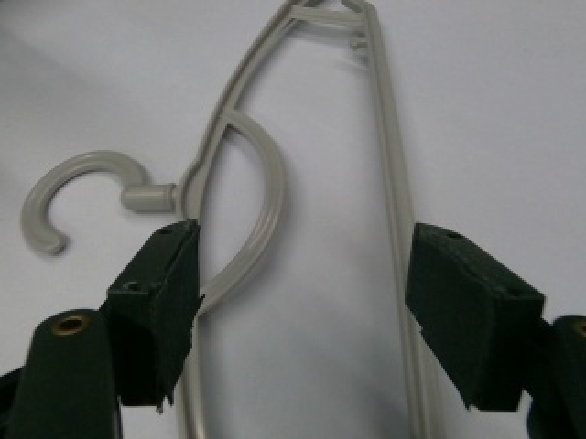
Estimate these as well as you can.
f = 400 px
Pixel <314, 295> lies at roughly 17.0 cm from the camera.
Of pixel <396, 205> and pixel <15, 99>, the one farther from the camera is pixel <15, 99>.
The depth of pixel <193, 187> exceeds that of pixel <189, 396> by 5.2 cm.
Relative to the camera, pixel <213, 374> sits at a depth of 15.1 cm.
